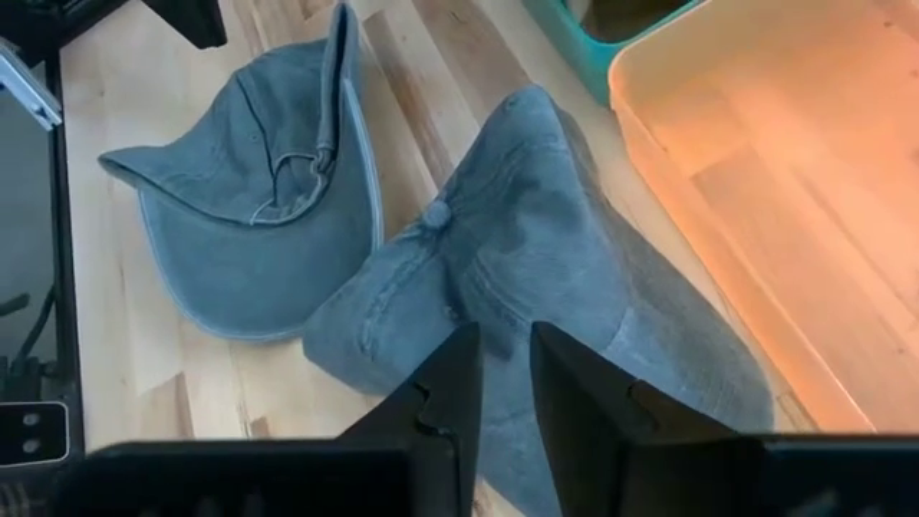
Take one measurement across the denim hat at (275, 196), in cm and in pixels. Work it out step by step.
Physical size ≈ 15.4 cm
Endpoints: (161, 269), (368, 138)
Apparent size = sqrt((368 - 161)^2 + (269 - 138)^2) = 245 px
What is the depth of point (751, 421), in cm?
18.8
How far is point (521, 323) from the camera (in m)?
0.187
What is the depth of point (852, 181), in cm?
22.9
